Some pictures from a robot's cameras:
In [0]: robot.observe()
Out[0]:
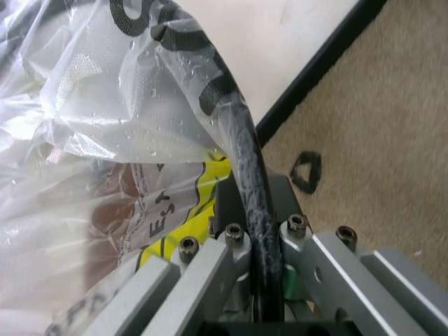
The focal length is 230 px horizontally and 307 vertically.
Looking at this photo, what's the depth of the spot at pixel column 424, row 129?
0.353 meters

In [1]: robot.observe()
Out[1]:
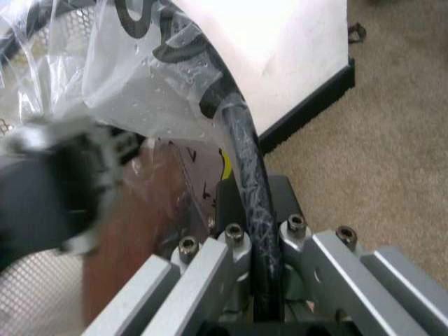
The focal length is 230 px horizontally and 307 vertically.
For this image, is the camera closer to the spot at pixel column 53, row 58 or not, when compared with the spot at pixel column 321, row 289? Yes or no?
No

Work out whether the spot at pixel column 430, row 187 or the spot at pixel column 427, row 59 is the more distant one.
The spot at pixel column 427, row 59

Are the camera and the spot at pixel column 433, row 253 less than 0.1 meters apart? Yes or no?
No

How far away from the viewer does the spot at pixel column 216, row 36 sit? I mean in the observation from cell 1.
0.373 meters

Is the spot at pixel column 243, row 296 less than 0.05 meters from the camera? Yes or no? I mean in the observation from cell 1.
No

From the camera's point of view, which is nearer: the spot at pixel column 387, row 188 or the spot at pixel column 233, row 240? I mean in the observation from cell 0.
The spot at pixel column 233, row 240

